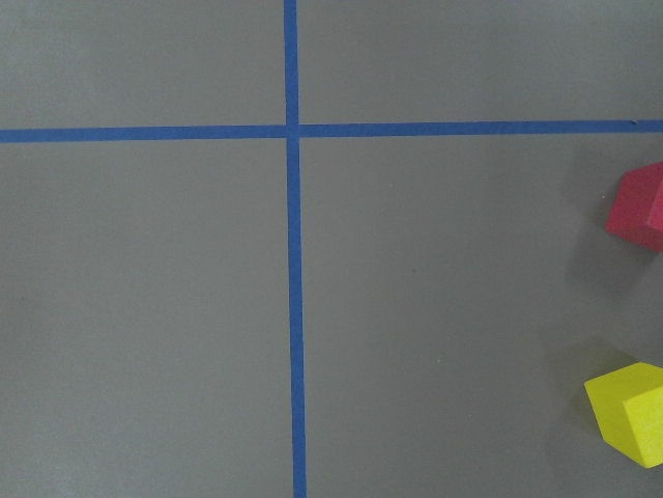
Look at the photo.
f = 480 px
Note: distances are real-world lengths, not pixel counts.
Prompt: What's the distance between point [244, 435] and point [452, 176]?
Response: I'd say 25.5 cm.

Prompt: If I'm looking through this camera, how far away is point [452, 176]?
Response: Estimated at 37.2 cm.

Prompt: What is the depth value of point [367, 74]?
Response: Depth: 37.0 cm.

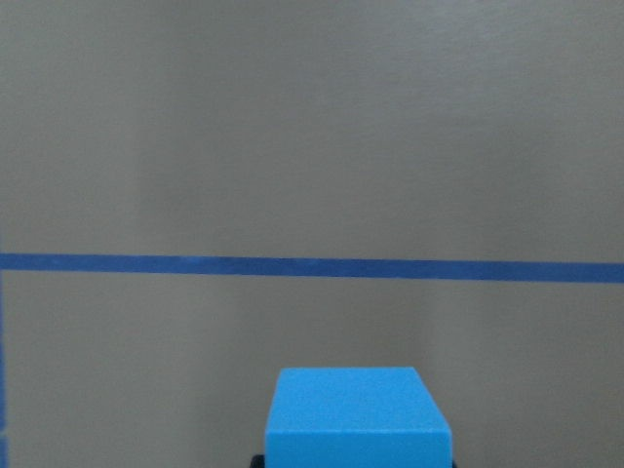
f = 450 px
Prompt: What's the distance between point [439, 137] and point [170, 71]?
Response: I'd say 15.1 cm.

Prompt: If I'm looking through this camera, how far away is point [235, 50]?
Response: Estimated at 24.4 cm.

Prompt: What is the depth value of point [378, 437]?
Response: Depth: 11.7 cm.

